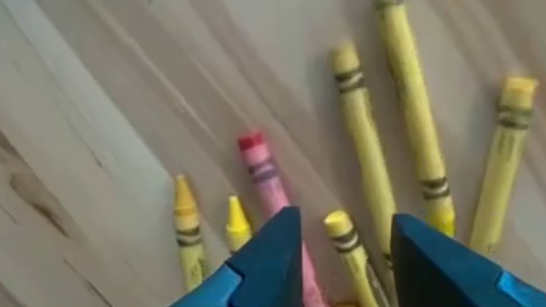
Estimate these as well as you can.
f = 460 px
Q: Between the yellow crayon located at (515, 103) and the pink crayon located at (253, 145), which would min() with key set to pixel x return, the yellow crayon located at (515, 103) or the pink crayon located at (253, 145)?
Options: the yellow crayon | the pink crayon
A: the pink crayon
Q: Does nudging the pink crayon located at (253, 145) toward the left edge of the picture mean closing in on the yellow crayon located at (515, 103) sideways?
Options: no | yes
A: no
